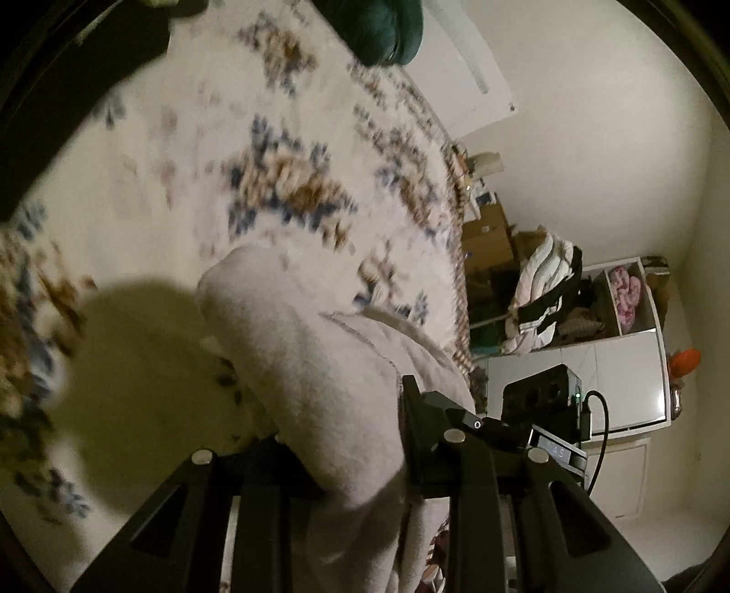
what's the real distance the surface at (512, 307) to the surface at (173, 210)
Somewhere around 175.2 cm.
Tell me how far into the scene the surface at (512, 307) sits, measured from the camera.
156.4 cm, roughly.
If I drew a straight line from the surface at (586, 272) to the surface at (394, 100), how long would it be?
I'd say 251.9 cm.
Is the surface at (586, 272) nearer the camera than the surface at (465, 330) is?
no
Is the separation between the surface at (394, 100) and the camera under 140 cm?
yes
What is the distance between the camera and the surface at (230, 234)?
That's 25.2 cm.
Does the camera see the surface at (471, 137) at a greater distance than the surface at (173, 210)?
yes
